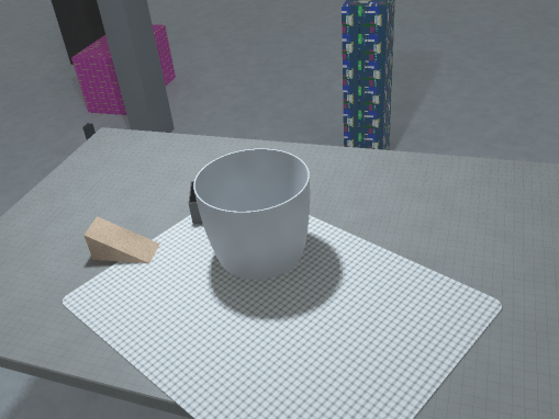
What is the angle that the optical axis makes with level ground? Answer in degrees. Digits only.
36
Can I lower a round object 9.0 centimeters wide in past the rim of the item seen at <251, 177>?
Yes.
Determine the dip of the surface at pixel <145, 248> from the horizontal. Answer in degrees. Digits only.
27
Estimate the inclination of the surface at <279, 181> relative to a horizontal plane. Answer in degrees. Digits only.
85
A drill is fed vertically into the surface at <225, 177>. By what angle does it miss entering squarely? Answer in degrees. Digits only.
87
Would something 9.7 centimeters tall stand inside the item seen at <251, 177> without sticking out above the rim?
Yes.
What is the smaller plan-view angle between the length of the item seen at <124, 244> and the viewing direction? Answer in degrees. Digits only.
77
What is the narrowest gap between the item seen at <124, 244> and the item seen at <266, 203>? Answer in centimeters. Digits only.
11.1
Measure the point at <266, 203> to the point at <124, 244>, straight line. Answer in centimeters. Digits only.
26.0
